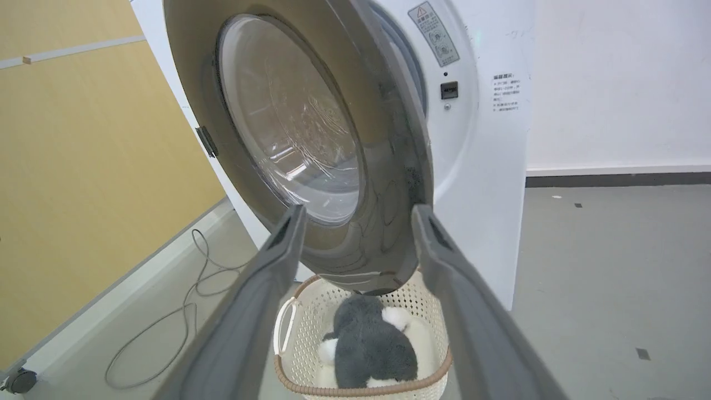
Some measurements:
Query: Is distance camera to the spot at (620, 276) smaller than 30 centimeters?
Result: No.
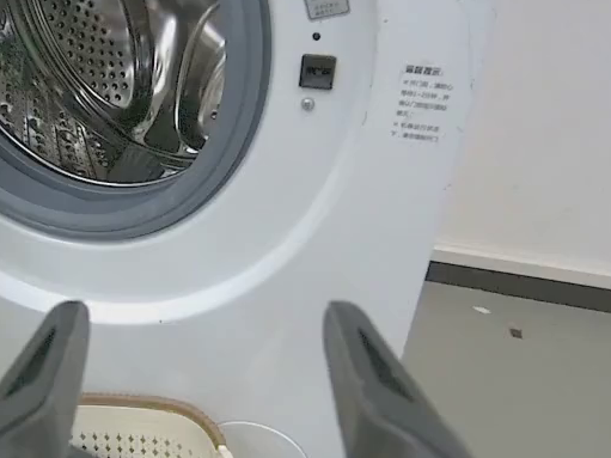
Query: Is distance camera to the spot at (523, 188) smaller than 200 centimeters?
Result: Yes.
